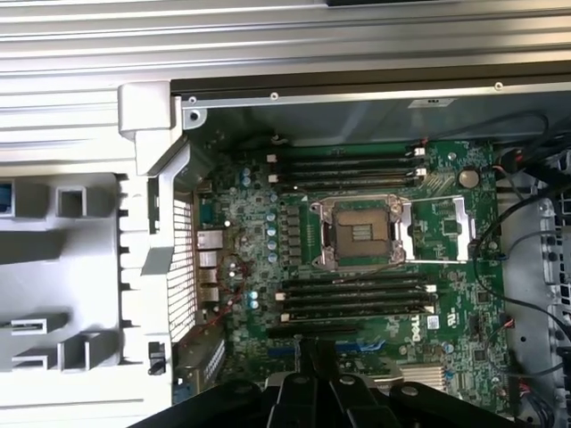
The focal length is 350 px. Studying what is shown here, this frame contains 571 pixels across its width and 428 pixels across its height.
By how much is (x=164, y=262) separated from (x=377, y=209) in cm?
22.5

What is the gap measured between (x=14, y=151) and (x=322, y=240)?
1.151 feet

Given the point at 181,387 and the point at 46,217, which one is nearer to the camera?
the point at 181,387

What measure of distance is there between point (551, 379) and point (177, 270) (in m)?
0.382

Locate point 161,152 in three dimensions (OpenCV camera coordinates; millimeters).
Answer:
(-76, -40, 215)

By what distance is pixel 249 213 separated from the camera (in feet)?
1.183

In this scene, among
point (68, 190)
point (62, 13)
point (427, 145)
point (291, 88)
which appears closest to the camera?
point (291, 88)

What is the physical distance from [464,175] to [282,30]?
25.2cm

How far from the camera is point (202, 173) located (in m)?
0.291

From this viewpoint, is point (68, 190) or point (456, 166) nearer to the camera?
point (68, 190)

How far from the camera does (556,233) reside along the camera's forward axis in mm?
357

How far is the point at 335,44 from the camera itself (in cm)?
38.9

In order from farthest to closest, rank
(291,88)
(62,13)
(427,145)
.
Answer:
(62,13), (427,145), (291,88)

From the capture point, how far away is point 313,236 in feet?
1.180

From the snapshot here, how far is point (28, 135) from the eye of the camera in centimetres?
38.4

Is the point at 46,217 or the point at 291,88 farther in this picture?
the point at 46,217

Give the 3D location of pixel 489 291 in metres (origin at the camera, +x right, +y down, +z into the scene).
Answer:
(0.207, 0.074, 0.352)

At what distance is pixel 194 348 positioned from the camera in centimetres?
27.8

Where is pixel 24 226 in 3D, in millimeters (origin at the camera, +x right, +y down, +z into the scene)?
(-280, 9, 373)

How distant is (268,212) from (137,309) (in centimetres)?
17.6

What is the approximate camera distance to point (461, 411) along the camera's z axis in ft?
0.293

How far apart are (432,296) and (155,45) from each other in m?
0.400

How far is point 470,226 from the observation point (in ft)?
1.000
